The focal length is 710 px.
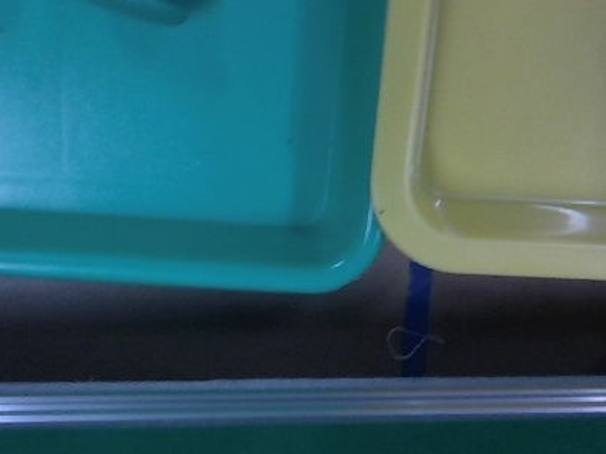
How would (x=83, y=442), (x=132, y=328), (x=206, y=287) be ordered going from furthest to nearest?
(x=132, y=328) → (x=206, y=287) → (x=83, y=442)

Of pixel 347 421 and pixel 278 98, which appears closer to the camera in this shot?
pixel 347 421

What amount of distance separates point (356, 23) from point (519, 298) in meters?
0.136

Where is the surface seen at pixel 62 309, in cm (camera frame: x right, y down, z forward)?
(-10.0, 3.4, 29.1)

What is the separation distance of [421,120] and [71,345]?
17.0cm

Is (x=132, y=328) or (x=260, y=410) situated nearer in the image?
(x=260, y=410)

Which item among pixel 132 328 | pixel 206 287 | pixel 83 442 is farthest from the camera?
pixel 132 328

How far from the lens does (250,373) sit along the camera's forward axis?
12.09 inches

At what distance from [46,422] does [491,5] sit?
219mm

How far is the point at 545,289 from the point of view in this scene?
0.312 metres

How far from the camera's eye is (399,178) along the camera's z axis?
0.855ft

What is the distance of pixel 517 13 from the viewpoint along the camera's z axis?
0.277 meters

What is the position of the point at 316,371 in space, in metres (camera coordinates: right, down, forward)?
(0.006, 0.063, 0.310)

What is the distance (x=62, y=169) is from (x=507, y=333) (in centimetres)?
19.9

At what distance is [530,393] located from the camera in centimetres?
26.1

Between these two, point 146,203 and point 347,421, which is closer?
point 347,421

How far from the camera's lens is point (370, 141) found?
26.0cm

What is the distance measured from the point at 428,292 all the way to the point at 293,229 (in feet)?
0.214

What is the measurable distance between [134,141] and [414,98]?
107mm

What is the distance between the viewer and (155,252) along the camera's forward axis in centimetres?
27.0

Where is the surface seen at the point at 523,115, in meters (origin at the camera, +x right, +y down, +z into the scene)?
(0.087, -0.044, 0.288)

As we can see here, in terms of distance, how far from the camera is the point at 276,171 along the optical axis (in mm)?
283

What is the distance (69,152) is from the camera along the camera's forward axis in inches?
10.73
